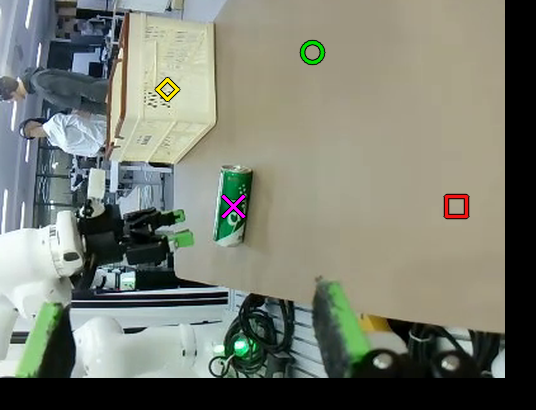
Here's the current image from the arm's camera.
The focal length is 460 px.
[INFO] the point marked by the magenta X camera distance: 77.7 cm
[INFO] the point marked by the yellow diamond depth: 92.1 cm
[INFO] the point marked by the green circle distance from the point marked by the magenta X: 30.6 cm
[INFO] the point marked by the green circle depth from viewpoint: 58.6 cm
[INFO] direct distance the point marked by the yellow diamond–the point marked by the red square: 69.7 cm
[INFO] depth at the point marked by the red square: 35.7 cm
